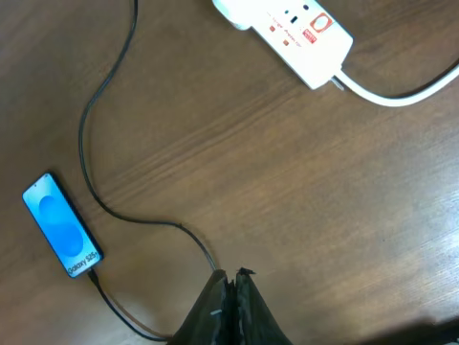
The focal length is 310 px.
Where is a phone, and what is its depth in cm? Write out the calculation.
Pixel: (67, 234)
Endpoints: (34, 182), (88, 268)
Size in pixels = sqrt((88 - 34)^2 + (268 - 182)^2) = 102 px
Real size ≈ 15.8 cm
Distance from the camera = focal length * real size / size in pixels = 310 * 15.8 / 102 = 48.0 cm
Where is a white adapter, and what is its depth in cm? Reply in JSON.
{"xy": [305, 34], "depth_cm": 33.8}
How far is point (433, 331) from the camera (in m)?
0.362
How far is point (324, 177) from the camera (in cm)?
37.5
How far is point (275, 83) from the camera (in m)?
0.378
